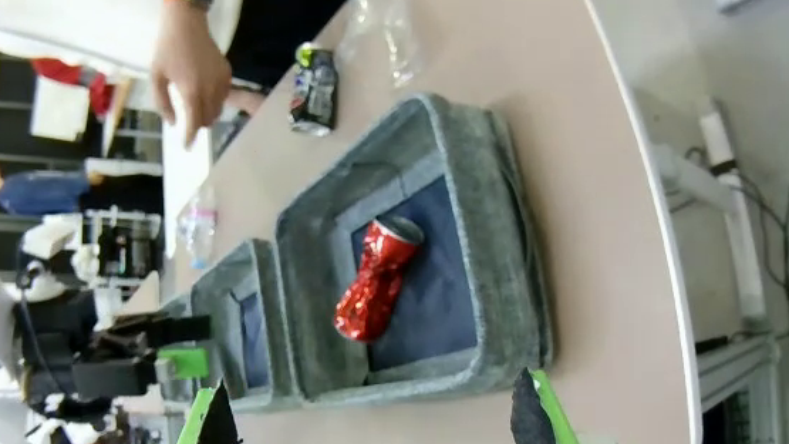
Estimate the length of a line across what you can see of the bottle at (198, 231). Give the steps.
Actual size ≈ 16.0 cm
Edge pixels: (198, 192), (198, 268)
Size in the image = 268 - 192 = 76 px
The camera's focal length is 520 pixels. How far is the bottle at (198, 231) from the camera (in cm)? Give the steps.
Distance = focal length · actual size / size in the image = 520 · 16.0 / 76 = 109.5 cm
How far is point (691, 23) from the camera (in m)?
0.92
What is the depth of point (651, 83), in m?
1.03
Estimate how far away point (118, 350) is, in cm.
39.5
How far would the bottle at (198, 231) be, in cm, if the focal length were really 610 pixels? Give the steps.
Distance = focal length · actual size / size in the image = 610 · 16.0 / 76 = 128.4 cm
